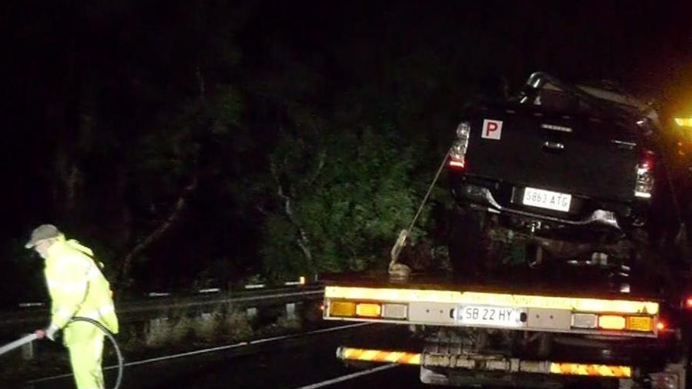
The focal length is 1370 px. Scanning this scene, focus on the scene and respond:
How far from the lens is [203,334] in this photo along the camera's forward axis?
1789cm

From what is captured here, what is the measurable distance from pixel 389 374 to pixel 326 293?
2942 mm

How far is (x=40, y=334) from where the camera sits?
10.5m

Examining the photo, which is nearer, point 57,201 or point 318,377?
point 318,377

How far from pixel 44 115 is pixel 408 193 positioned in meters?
7.51

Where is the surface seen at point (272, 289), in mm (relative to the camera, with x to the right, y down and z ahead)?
(-1060, 1371, 19962)

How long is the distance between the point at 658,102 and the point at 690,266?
1555 millimetres

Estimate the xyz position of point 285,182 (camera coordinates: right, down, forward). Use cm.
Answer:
(-122, -24, 2761)

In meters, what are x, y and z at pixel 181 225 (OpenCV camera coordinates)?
(-3.66, 0.69, 30.63)

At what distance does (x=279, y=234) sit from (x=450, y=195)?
14.5 metres

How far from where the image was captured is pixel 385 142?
27017 millimetres

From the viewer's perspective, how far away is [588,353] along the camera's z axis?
36.7 feet

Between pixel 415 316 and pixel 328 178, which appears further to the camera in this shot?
pixel 328 178

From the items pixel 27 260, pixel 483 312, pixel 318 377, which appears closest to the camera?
pixel 483 312

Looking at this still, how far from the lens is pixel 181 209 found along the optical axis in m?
26.8

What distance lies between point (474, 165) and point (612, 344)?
2.28m

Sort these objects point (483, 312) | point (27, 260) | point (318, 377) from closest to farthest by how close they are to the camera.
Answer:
1. point (483, 312)
2. point (318, 377)
3. point (27, 260)

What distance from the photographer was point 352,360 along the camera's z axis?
11.9 metres

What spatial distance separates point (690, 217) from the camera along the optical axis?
1345 cm

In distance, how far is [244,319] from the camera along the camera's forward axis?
1895 cm

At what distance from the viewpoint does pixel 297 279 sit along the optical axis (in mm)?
27013

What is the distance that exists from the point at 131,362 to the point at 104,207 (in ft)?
37.0

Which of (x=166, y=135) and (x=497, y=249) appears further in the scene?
(x=166, y=135)
